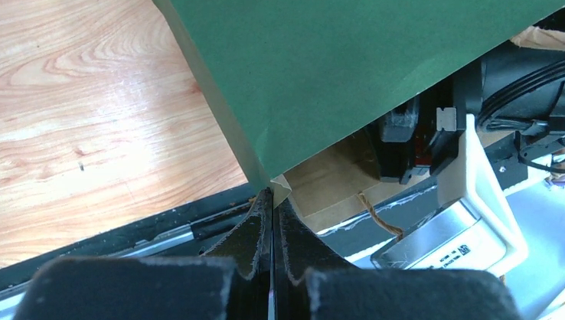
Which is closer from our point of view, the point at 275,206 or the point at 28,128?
the point at 275,206

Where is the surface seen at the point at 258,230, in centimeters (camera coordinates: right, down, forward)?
(-0.7, 2.0, 9.6)

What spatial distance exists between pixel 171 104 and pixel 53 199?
0.148 metres

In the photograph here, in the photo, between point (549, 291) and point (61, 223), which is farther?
point (549, 291)

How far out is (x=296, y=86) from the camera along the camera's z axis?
0.119 meters

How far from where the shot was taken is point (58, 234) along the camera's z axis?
330 millimetres

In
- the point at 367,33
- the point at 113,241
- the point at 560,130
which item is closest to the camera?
the point at 367,33

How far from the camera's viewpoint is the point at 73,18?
27.8 cm

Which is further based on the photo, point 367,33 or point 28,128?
point 28,128

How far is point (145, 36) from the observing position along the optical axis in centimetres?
29.9

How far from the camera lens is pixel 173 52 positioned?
311 mm

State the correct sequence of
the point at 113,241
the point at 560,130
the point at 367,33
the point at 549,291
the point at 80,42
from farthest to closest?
the point at 549,291 > the point at 113,241 > the point at 80,42 > the point at 560,130 > the point at 367,33

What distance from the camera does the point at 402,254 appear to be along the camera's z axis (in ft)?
0.414

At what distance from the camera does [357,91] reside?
0.115 metres

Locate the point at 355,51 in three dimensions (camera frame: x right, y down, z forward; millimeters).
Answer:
(26, -38, 117)

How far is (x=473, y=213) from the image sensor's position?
4.72 inches

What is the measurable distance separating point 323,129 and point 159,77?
0.814 feet

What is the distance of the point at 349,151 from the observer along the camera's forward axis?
21.2 cm

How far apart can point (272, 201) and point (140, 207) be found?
269mm

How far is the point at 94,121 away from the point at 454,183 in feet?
1.003

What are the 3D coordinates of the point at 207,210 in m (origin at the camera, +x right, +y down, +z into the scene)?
(-0.085, 0.057, 0.377)

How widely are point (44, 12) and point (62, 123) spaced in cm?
9.5

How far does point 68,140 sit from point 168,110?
9.6cm
